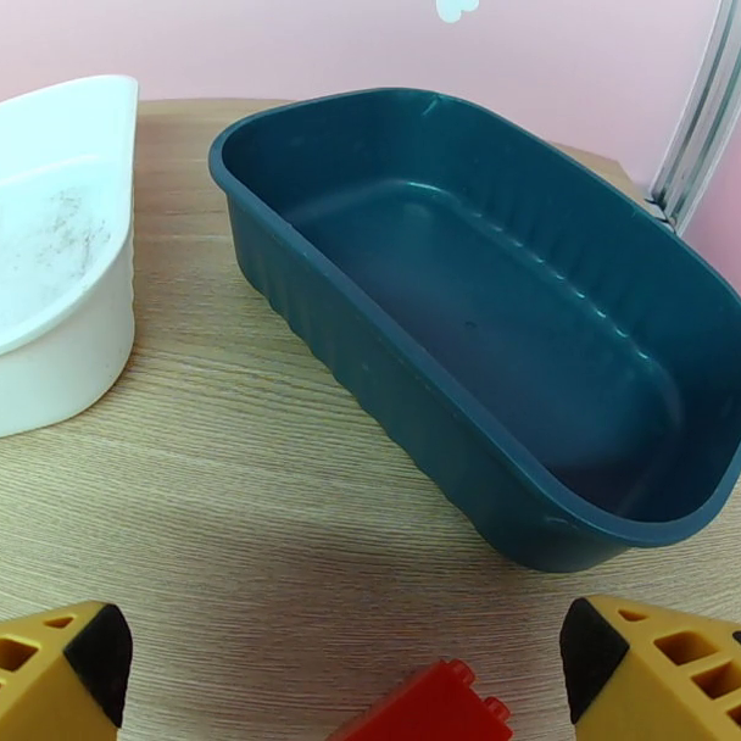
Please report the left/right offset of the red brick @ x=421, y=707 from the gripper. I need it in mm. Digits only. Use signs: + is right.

19

